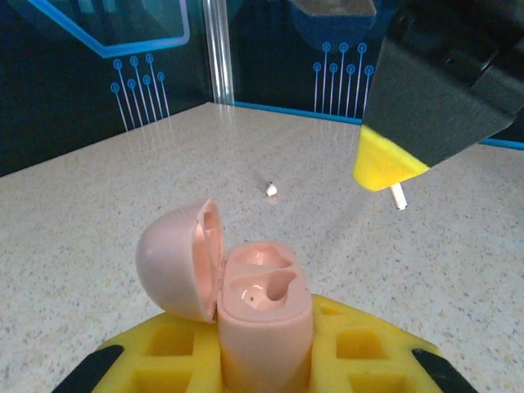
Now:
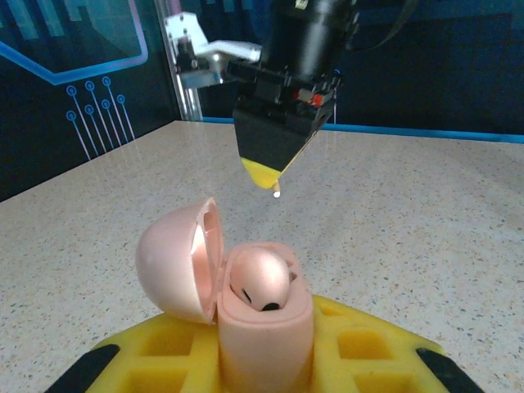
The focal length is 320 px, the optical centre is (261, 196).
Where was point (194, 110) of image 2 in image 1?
[227, 94]
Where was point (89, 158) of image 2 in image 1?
[127, 129]
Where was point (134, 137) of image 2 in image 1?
[169, 114]
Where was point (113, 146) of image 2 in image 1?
[149, 120]
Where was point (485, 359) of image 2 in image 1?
[480, 335]
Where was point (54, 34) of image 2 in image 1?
[108, 10]
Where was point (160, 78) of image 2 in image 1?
[199, 60]
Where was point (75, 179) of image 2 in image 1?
[114, 147]
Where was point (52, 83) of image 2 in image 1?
[101, 56]
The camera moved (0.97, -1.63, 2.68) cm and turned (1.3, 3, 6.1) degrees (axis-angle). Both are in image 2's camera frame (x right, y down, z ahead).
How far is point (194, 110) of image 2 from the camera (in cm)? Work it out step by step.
In image 1: (227, 94)
Lens distortion: small
With the camera's turn undone = (227, 94) rotated by (-1.3, -3, -6.1) degrees = (200, 106)
Disparity in x = 200 - 194 = 6 px, too small to triangulate
Depth ≈ 78.4 cm
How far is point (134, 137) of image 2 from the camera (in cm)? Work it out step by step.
In image 1: (169, 114)
Lens distortion: small
With the camera's turn undone = (169, 114) rotated by (-1.3, -3, -6.1) degrees = (143, 132)
Disparity in x = 143 - 134 = 9 px, too small to triangulate
Depth ≈ 68.1 cm
